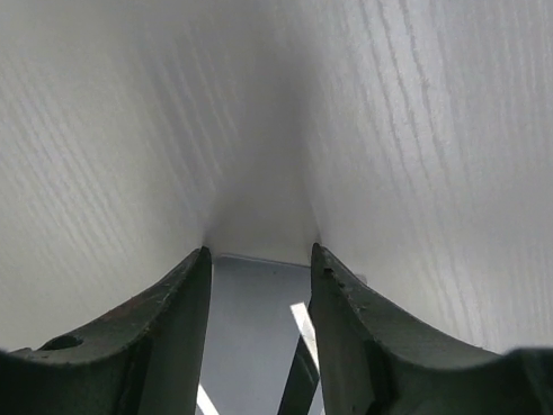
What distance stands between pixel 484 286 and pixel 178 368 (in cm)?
11.5

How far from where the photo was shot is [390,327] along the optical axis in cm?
8.3

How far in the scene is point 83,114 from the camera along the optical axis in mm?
126

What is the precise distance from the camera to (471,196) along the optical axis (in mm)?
140

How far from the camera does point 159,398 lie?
0.074 metres

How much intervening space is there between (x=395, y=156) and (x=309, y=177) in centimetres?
2.7

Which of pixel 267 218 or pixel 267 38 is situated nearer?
pixel 267 38

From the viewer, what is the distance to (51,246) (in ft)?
0.484

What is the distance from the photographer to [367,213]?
0.468ft

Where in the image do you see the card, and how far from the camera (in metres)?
[249,339], 0.168 metres

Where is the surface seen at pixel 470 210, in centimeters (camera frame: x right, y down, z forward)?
(6.2, 0.1, 14.2)

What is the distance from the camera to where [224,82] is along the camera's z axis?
12.2cm

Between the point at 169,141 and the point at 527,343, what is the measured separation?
153 mm

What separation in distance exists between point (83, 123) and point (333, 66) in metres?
0.074

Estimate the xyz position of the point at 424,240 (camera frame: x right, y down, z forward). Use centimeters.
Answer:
(4.9, 1.1, 14.7)

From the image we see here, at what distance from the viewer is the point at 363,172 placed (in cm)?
13.6

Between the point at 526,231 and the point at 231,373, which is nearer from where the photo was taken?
the point at 526,231

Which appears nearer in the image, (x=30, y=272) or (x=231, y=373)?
(x=30, y=272)
